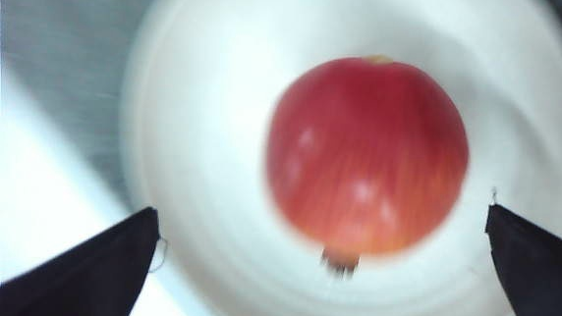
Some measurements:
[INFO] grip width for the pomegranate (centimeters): 7
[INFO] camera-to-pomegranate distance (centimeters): 14
